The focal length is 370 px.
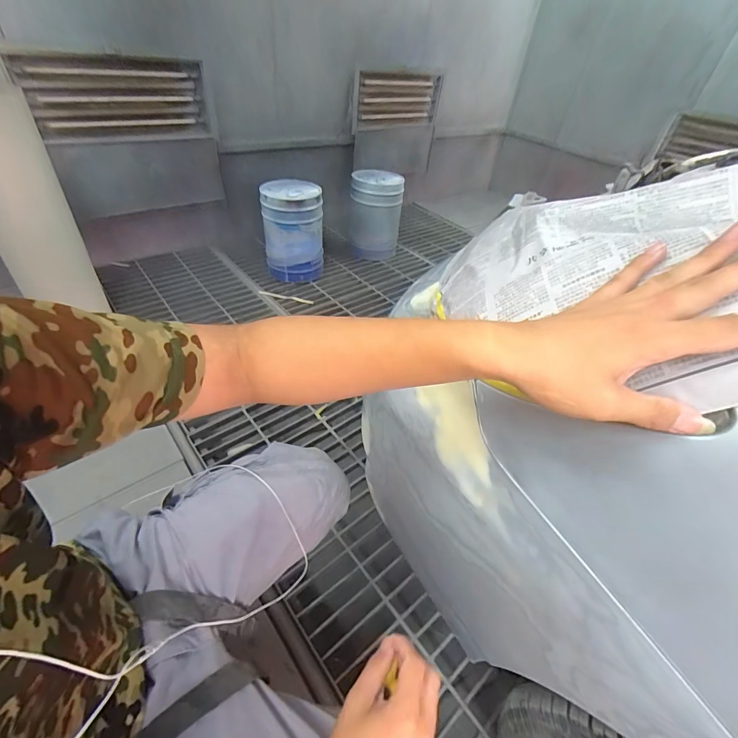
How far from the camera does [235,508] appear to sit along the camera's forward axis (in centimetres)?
56.6

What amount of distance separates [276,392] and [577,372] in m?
0.240

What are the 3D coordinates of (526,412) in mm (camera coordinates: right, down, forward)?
(141, 39, 335)

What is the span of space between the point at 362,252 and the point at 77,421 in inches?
74.43

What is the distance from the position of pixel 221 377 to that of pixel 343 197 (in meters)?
1.677

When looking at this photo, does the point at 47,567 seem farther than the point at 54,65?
No

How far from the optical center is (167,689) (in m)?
0.402

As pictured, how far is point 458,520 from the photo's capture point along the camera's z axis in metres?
0.413

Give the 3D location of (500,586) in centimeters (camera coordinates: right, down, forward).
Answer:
(13.1, 21.7, 37.3)

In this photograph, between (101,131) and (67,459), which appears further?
(101,131)

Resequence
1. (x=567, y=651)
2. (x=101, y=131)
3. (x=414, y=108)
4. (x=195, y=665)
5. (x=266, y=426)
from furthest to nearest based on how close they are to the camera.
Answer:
(x=414, y=108) > (x=101, y=131) > (x=266, y=426) > (x=195, y=665) > (x=567, y=651)

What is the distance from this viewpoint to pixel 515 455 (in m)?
0.347

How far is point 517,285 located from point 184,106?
66.77 inches

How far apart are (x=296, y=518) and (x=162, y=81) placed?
1604 mm

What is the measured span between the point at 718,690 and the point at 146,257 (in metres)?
1.986

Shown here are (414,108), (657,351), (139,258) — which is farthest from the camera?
(414,108)

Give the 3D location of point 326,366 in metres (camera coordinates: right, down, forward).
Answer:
(-0.036, -0.002, 0.314)

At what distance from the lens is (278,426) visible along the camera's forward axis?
45.94 inches

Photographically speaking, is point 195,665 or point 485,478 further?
point 195,665

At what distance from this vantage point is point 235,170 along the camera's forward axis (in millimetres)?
1687

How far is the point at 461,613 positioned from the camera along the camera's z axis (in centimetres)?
47.3

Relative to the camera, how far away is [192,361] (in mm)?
307

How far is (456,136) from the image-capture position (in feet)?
8.050
